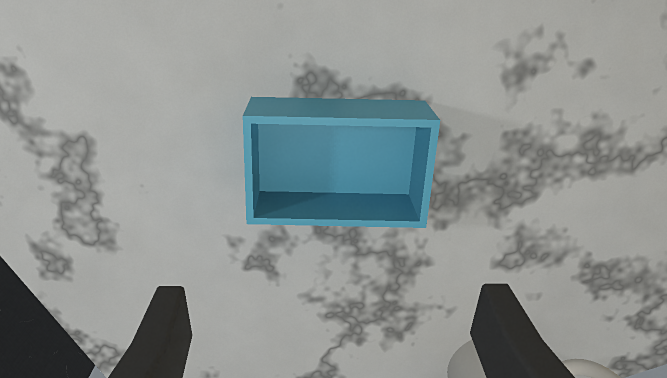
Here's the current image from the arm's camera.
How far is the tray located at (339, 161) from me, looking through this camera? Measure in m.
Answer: 0.290m
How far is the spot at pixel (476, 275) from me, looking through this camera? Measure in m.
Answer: 0.331m
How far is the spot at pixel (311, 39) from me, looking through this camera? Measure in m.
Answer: 0.263m
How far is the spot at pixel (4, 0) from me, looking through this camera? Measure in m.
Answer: 0.247m
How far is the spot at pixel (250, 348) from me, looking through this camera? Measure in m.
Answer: 0.351m
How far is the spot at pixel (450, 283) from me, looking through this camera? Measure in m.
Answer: 0.333m
